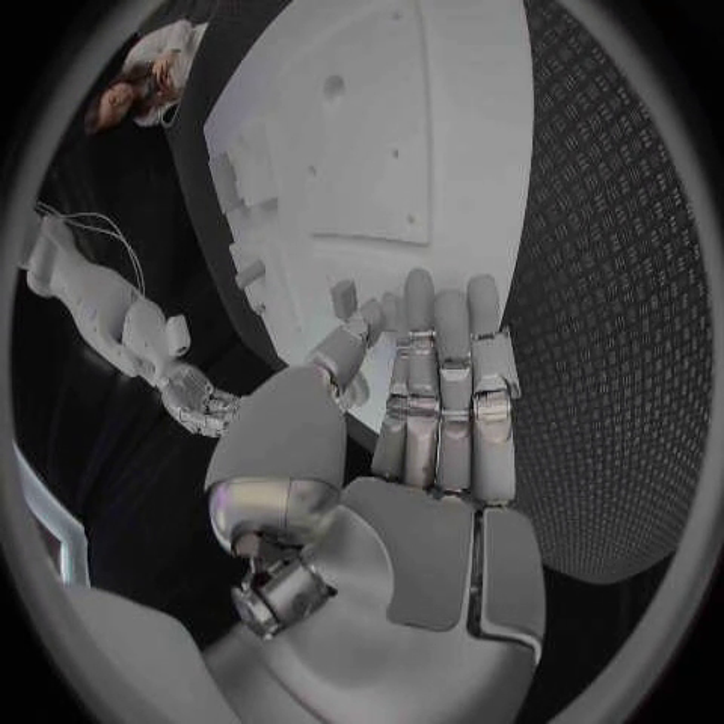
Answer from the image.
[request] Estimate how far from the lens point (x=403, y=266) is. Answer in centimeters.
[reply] 13.3 centimeters
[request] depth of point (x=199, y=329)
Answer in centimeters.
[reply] 89.3 centimeters
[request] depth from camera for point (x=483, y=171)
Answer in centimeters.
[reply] 7.6 centimeters
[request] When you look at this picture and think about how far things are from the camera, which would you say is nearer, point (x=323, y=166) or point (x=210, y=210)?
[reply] Point (x=323, y=166)
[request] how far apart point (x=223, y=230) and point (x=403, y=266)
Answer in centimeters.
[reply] 35.7 centimeters
